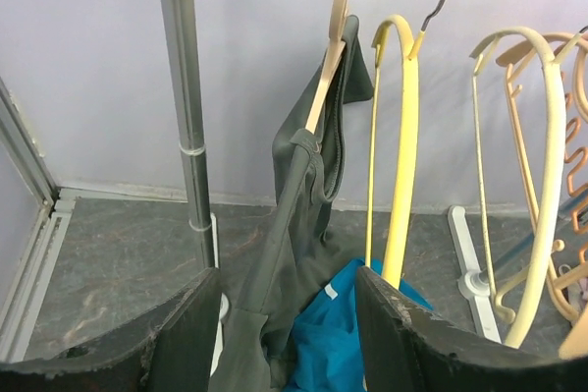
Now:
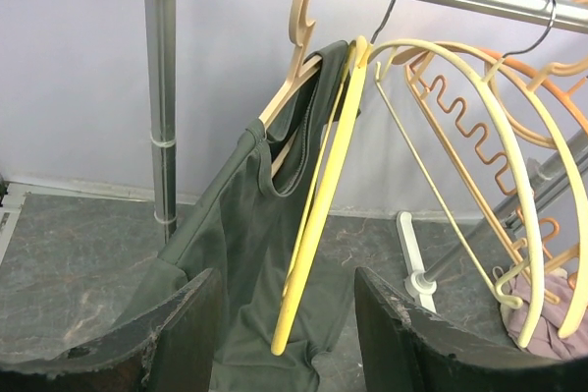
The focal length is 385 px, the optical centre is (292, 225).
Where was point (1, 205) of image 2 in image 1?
[54, 210]
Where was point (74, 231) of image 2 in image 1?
[119, 234]
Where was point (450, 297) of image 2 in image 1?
[509, 299]
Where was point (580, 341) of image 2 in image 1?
out of view
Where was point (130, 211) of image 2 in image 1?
[172, 213]
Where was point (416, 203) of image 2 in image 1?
[471, 196]
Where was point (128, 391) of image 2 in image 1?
on the gripper
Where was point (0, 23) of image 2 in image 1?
[43, 35]
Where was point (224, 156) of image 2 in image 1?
[263, 155]
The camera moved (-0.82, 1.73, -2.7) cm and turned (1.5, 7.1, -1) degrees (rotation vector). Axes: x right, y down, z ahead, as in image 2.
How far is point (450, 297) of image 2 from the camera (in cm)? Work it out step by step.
Same point in image 1: (509, 299)
Lens distortion: small
With the camera's turn undone = (509, 299) rotated by (-1.5, -7.1, 1) degrees = (450, 308)
Shift in y = 308 - 297 = 11 px
Pixels from centre = 308 - 225 = 83 px
Depth = (focal length * move down - pixels from centre * move ahead) / shift = (385 * 1.73 - 83 * (-2.7)) / 11 = (666.05 - (-224.1)) / 11 = 890.15 / 11 = 80.9 cm
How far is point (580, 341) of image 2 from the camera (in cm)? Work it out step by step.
Same point in image 1: out of view, so can't triangulate
Estimated depth ~ 74.6 cm
